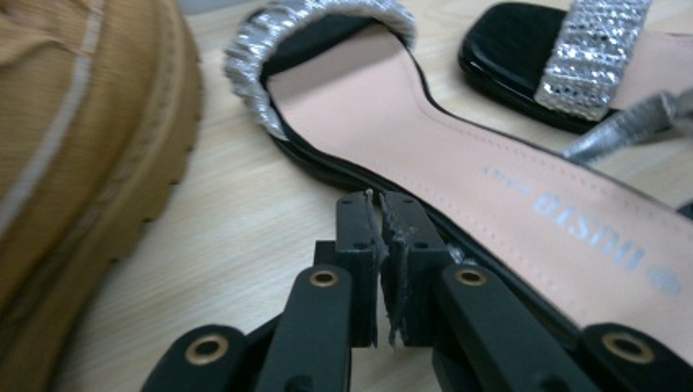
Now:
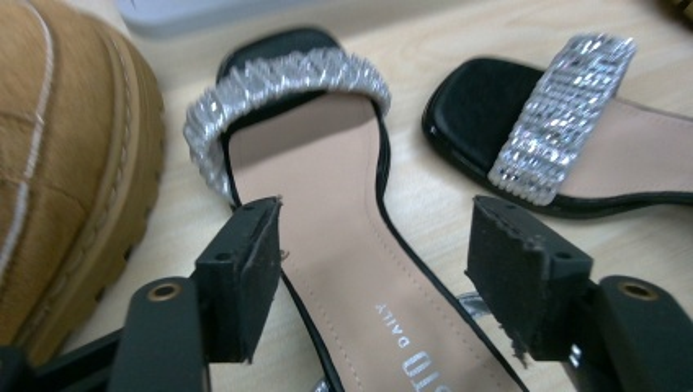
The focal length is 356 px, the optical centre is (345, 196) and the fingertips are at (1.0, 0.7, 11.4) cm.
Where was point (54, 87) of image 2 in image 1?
out of view
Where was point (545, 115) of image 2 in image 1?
[586, 25]
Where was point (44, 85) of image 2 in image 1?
out of view
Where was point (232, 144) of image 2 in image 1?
[271, 85]
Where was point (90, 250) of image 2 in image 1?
[140, 161]
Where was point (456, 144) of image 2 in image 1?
[498, 71]
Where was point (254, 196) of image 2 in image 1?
[308, 125]
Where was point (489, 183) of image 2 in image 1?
[536, 107]
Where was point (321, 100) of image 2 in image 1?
[348, 41]
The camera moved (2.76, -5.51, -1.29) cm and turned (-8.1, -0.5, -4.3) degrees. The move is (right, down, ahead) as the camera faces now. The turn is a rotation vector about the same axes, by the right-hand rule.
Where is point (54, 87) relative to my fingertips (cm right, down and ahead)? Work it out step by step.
In image 1: out of view, so can't triangulate
Estimated depth ≈ 12.6 cm
Right of the camera = (x − centre x) × depth ÷ focal length = (54 − 345) × 12.6 ÷ 356 = -10.3 cm
Down from the camera = (y − centre y) × depth ÷ focal length = (87 − 196) × 12.6 ÷ 356 = -3.9 cm
Offset = (right, down, depth) − fingertips = (-10.3, -3.9, 12.6) − (1.0, 0.7, 11.4) = (-11.3, -4.6, 1.2) cm
Between the fingers? no
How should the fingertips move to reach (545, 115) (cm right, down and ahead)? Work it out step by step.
In image 1: (586, 25)
Lens distortion: small
Without the rotation = (586, 25) rotated by (8.1, 0.5, 4.3) degrees = (625, -22)
Parallax in y = -22 − 115 = -137 px
Pixels from centre = -22 − 196 = -218 px
Depth = (focal length × move down − pixels from centre × move ahead) ÷ parallax = (356 × (-5.51) − (-218) × (-1.29)) ÷ (-137) = (-1961.56 − 281.22) ÷ (-137) = -2242.78 ÷ (-137) = 16.4 cm
Right of the camera = (x − centre x) × depth ÷ focal length = (545 − 345) × 16.4 ÷ 356 = 9.2 cm
Down from the camera = (y − centre y) × depth ÷ focal length = (115 − 196) × 16.4 ÷ 356 = -3.7 cm
Offset = (right, down, depth) − fingertips = (9.2, -3.7, 16.4) − (1.0, 0.7, 11.4) = (8.2, -4.4, 5.0) cm
Between the fingers? no
